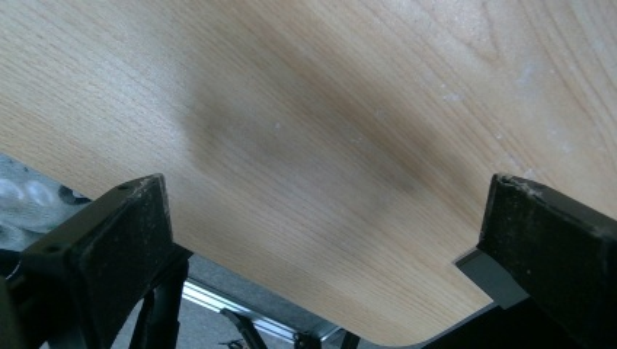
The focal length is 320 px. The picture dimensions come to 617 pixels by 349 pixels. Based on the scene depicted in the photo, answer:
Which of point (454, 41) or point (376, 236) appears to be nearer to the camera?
point (454, 41)

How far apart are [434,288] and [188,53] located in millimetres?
134

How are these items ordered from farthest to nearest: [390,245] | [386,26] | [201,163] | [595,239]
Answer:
[390,245] → [201,163] → [386,26] → [595,239]

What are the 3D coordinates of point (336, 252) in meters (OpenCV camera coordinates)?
(0.012, 0.032, 0.128)

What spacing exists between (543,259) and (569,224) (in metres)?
0.011

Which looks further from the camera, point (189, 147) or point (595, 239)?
point (189, 147)

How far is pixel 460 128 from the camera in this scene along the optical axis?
3.91 inches

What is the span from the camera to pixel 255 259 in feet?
0.425

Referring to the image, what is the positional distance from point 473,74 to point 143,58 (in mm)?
95

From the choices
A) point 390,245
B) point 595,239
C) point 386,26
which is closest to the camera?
point 595,239

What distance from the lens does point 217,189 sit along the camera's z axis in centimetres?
11.2

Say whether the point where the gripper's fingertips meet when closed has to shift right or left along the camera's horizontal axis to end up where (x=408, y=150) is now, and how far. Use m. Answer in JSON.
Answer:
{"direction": "right", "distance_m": 0.024}

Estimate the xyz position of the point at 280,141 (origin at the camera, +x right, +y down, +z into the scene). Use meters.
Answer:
(-0.009, -0.011, 0.103)

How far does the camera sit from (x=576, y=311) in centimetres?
6.4

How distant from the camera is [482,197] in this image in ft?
0.376

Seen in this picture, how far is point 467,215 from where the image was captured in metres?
0.119

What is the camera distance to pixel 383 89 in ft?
0.307

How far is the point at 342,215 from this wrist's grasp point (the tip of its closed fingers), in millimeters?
12

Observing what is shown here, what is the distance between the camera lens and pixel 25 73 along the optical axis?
9.0 centimetres

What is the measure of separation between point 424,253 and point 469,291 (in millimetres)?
34

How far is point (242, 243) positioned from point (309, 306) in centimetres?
4.7

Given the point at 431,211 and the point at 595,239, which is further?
the point at 431,211

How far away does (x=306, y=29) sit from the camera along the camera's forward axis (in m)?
0.086

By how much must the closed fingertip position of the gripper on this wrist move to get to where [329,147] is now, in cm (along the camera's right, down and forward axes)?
(-0.2, -1.5, -0.8)

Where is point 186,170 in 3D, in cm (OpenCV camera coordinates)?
(-4.1, -0.1, 10.8)

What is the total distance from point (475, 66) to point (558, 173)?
52mm

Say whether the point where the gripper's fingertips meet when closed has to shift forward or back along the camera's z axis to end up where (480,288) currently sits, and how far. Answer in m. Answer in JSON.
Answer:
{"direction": "forward", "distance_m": 0.028}
